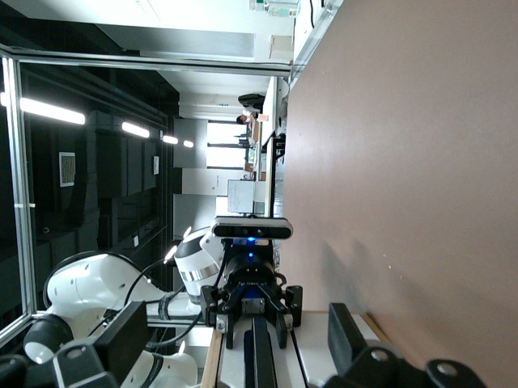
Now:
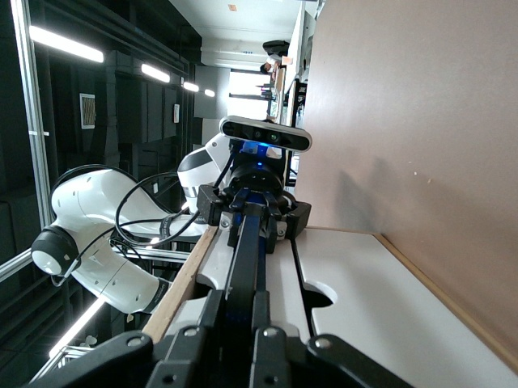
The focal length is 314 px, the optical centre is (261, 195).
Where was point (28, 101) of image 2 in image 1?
[16, 174]
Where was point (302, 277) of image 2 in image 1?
[305, 376]
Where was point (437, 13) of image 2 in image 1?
[392, 136]
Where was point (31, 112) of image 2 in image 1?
[18, 185]
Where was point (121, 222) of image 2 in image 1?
[117, 305]
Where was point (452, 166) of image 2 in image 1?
[418, 269]
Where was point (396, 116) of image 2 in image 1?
[369, 209]
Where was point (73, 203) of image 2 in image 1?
[70, 291]
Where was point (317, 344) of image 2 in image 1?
on the gripper
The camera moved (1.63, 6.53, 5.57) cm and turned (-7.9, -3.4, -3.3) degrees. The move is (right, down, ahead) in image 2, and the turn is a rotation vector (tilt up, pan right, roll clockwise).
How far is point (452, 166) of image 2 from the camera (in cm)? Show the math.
Match in image 1: (418, 269)
Lens distortion: small
Corrected for the turn = (418, 269) rotated by (7.9, 3.4, 3.3) degrees = (434, 235)
Shift in y = 235 - 166 = 69 px
Pixels from centre = 235 - 195 = 40 px
Depth = (focal length * move down - pixels from centre * move ahead) / shift = (314 * 6.53 - 40 * 5.57) / 69 = (2050.42 - 222.8) / 69 = 1827.62 / 69 = 26.5 cm
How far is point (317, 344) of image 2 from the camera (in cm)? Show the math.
Match in image 1: it moves with the camera, so can't triangulate
Depth ≈ 10.8 cm
